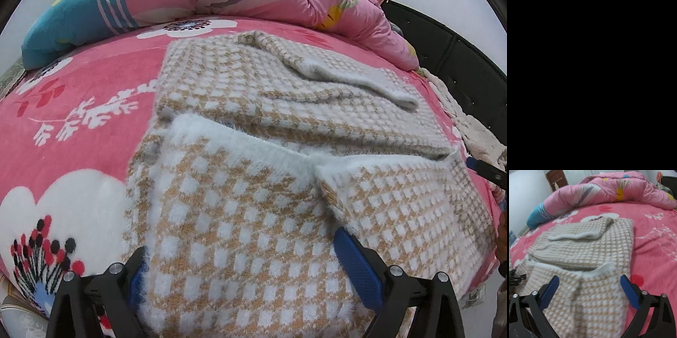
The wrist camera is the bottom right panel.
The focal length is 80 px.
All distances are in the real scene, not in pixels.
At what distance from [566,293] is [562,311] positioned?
42mm

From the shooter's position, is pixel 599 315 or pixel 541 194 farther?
pixel 541 194

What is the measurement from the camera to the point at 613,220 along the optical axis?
25.7 cm

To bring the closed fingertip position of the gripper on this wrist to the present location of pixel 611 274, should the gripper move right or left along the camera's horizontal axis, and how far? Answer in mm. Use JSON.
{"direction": "right", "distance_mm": 36}

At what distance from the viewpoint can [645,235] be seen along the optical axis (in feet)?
0.663

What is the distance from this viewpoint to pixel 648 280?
131 millimetres

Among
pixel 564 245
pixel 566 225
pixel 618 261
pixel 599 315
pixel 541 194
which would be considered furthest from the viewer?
pixel 541 194

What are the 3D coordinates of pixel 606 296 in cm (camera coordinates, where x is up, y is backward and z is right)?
(-7.3, -12.2, 2.4)

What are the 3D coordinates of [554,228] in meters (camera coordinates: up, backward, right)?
(0.120, -0.329, -0.180)

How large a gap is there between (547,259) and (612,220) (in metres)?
0.248

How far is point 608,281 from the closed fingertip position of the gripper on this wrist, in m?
0.033

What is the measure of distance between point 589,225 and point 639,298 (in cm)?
24.3

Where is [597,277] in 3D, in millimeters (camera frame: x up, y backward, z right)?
(-43, -143, 8)

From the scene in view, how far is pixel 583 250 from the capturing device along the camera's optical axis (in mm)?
190

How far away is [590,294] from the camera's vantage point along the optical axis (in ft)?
0.430

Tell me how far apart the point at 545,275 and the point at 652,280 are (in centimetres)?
25.3

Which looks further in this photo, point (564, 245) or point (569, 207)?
point (569, 207)

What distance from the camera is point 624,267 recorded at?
142 millimetres

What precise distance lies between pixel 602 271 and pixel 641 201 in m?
0.642

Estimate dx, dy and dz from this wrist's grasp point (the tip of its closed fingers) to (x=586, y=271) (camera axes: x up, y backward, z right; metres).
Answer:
(0.001, -0.030, -0.011)

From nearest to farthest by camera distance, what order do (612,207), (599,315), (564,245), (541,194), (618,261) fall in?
(599,315)
(618,261)
(564,245)
(612,207)
(541,194)

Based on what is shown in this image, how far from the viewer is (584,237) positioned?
21.8cm

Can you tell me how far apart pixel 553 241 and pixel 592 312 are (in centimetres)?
25.5

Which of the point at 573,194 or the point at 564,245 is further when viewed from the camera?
the point at 573,194

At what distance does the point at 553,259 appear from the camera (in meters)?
0.189

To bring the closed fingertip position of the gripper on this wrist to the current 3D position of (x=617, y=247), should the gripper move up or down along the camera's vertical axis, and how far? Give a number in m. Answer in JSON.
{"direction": "up", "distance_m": 0.051}

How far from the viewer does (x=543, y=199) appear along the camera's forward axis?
1.790 m
